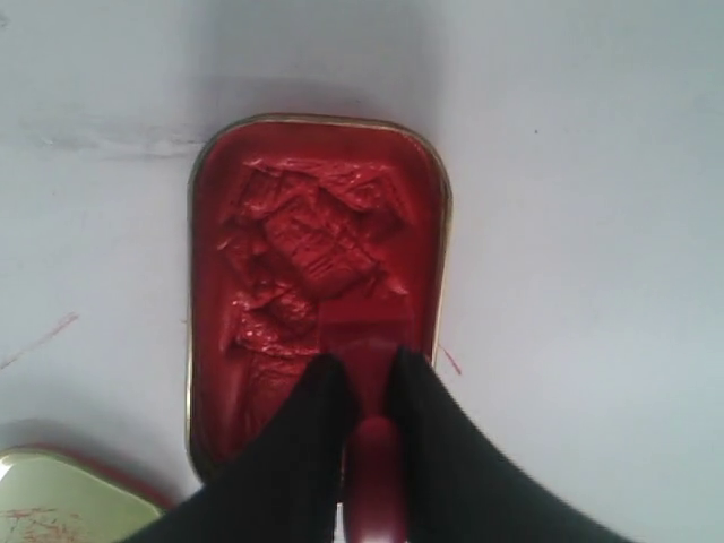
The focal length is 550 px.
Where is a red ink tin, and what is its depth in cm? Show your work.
Position in the image: (315, 209)
Edges: (191, 295), (439, 298)
Size in pixels = √((439 - 191)² + (298 - 295)²) = 248 px
True size ≈ 8.6 cm
Depth = focal length × true size / size in pixels = 550 × 8.6 / 248 = 19.1 cm
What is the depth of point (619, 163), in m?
0.200
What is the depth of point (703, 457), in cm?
23.0
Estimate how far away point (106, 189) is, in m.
0.187
